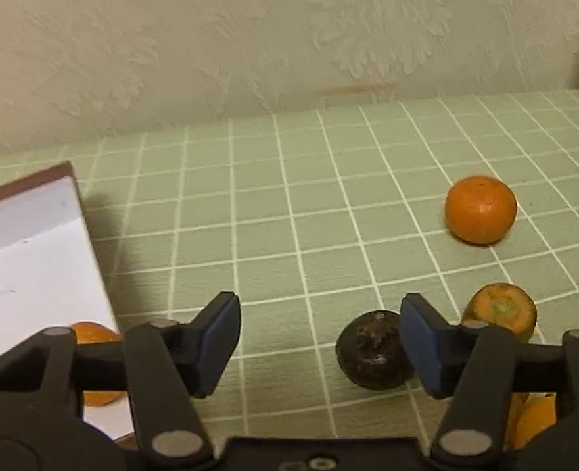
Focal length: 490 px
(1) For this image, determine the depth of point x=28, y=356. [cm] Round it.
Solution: around 9 centimetres
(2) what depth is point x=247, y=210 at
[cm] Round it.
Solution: around 32 centimetres
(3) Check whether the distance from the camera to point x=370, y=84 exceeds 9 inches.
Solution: yep
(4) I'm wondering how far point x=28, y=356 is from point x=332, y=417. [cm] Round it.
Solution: around 15 centimetres
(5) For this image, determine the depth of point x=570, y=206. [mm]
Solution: around 298 millimetres
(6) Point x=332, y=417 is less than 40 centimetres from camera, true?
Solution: yep
